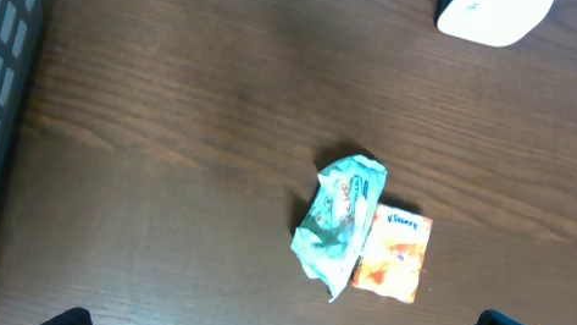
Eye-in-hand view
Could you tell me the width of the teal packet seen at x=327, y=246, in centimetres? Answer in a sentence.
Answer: Width-wise, the teal packet seen at x=327, y=246 comes in at 4.8 centimetres.
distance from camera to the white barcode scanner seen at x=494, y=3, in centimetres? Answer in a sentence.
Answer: Relative to the camera, the white barcode scanner seen at x=494, y=3 sits at a depth of 35.6 centimetres.
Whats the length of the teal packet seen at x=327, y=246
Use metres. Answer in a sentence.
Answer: The true length of the teal packet seen at x=327, y=246, not its pixel size, is 0.109 metres.
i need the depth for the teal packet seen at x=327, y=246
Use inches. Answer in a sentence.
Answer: The teal packet seen at x=327, y=246 lies at roughly 12.4 inches from the camera.
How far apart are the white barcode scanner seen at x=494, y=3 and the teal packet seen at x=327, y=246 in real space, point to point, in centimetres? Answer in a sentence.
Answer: The straight-line distance between the white barcode scanner seen at x=494, y=3 and the teal packet seen at x=327, y=246 is 26.9 centimetres.
